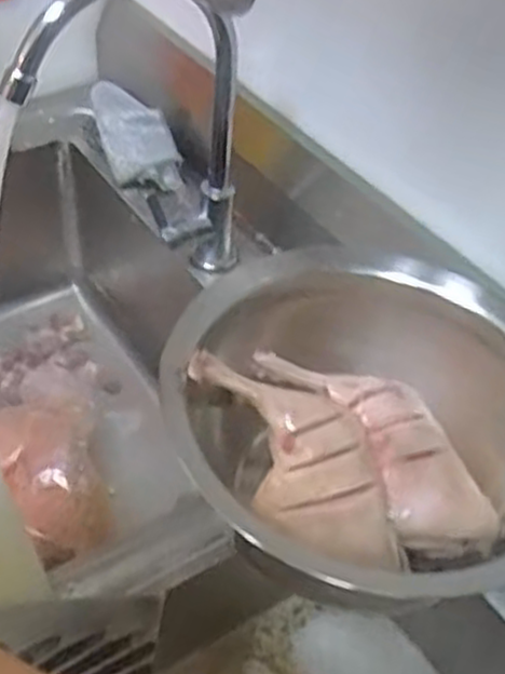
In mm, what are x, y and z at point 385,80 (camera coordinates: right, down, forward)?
(128, -247, 812)

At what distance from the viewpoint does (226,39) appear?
645mm

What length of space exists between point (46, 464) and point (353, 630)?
342 millimetres

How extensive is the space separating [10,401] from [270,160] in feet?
1.337

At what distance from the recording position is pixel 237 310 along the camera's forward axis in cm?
60.7

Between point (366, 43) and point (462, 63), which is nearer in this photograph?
point (462, 63)

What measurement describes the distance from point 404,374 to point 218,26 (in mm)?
304

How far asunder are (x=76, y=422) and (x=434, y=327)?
42.5cm

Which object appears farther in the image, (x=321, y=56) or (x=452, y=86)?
(x=321, y=56)

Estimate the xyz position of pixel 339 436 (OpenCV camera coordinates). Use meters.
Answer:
(0.054, 0.062, 0.540)

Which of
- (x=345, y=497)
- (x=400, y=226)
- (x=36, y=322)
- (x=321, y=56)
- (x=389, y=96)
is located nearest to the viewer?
(x=345, y=497)

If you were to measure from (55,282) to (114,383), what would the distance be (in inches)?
8.26

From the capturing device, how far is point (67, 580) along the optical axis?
0.556 metres

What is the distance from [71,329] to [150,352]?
104 mm

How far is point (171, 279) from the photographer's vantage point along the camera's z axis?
99.0 centimetres

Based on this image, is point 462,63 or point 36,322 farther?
point 36,322

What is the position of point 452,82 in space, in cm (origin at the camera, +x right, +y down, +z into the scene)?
(17.3, -22.1, 73.6)

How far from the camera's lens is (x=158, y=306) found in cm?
100.7

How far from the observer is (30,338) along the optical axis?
1.017 meters

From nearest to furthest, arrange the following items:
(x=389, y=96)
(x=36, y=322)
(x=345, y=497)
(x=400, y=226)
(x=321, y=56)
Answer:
(x=345, y=497) < (x=400, y=226) < (x=389, y=96) < (x=321, y=56) < (x=36, y=322)

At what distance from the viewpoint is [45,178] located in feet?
3.369

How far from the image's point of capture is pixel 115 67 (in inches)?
39.22

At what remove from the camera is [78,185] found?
1005 mm
